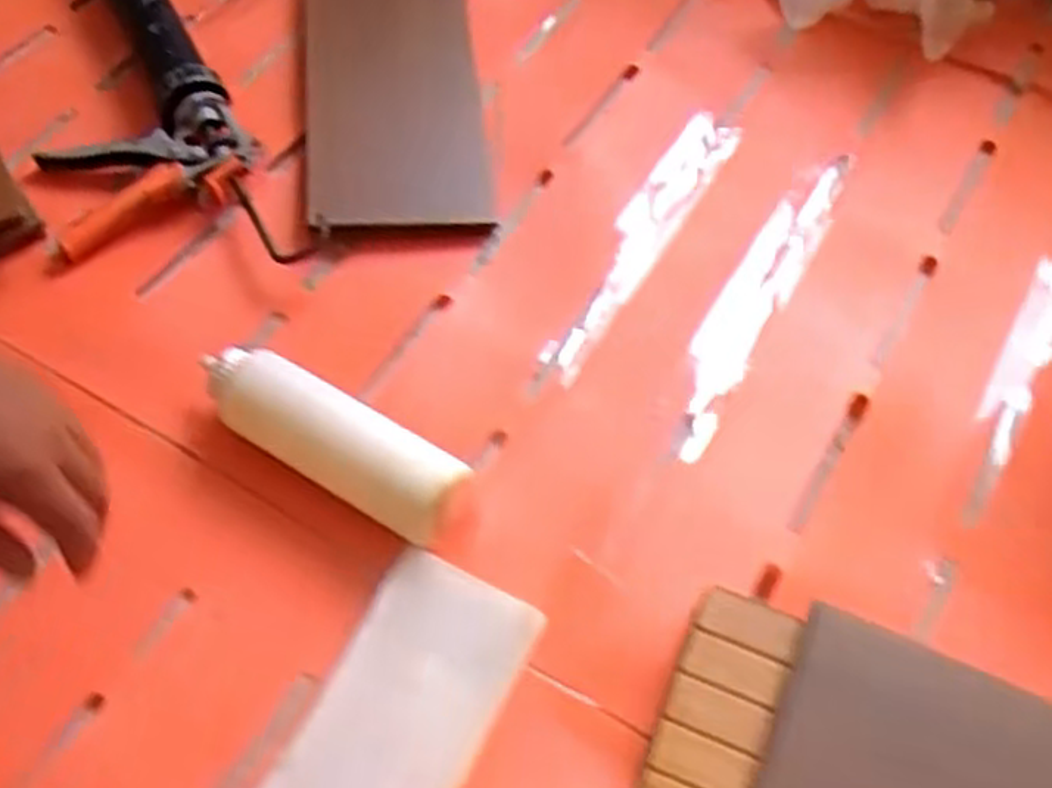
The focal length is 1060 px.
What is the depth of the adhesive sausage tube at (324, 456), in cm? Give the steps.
Edge pixels: (203, 362), (452, 510)
Actual size: about 20.3 cm
Size in pixels = sqrt((452 - 203)^2 + (510 - 362)^2) = 290 px
Distance from the camera = focal length * actual size / size in pixels = 1060 * 20.3 / 290 = 74.2 cm
